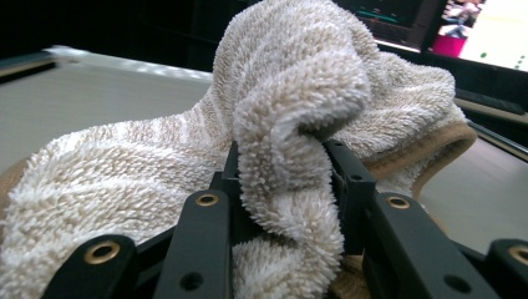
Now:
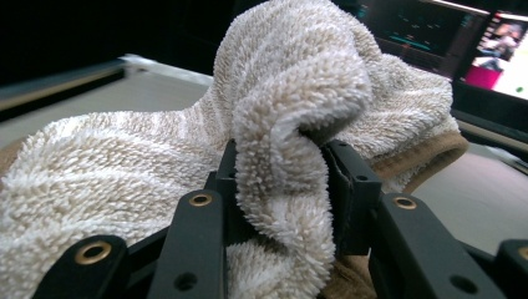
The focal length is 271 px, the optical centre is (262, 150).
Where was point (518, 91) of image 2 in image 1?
[482, 57]
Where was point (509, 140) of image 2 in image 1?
[476, 105]
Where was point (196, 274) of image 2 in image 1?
on the gripper
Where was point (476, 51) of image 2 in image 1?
[441, 20]
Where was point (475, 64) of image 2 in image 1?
[441, 33]
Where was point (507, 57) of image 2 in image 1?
[470, 24]
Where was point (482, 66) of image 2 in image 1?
[448, 35]
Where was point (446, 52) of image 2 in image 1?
[413, 24]
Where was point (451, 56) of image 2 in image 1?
[418, 27]
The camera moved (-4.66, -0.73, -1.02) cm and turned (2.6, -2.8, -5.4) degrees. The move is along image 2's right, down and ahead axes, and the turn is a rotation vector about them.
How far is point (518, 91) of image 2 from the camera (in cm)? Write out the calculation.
Match in image 1: (482, 57)
Lens distortion: small
With the camera's turn undone = (482, 57) rotated by (-2.6, 2.8, 5.4) degrees = (509, 89)
Parallax in x = 509 − 518 = -9 px, too small to triangulate
Depth by eye ≈ 119.5 cm
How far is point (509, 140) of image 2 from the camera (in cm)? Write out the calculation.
Match in image 1: (476, 105)
Lens distortion: small
With the camera's turn undone = (476, 105) rotated by (-2.6, 2.8, 5.4) degrees = (500, 138)
Parallax in x = 500 − 509 = -9 px, too small to triangulate
Depth by eye ≈ 102.1 cm
